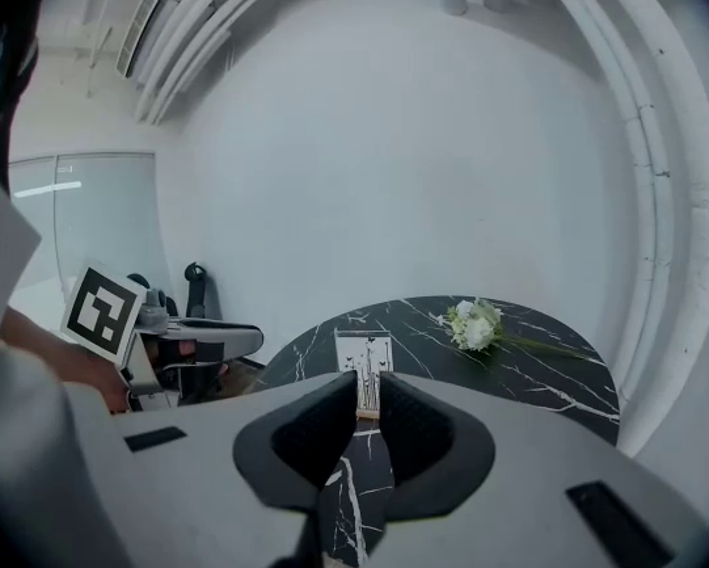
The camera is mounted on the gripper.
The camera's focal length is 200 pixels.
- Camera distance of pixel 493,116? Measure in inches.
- That's 18.9 in.
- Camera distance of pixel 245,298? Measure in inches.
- That's 55.5 in.
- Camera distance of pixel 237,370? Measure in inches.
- That's 69.1 in.
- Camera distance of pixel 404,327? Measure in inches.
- That's 22.4 in.
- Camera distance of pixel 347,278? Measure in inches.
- That's 36.9 in.
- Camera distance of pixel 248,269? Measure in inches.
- That's 51.4 in.
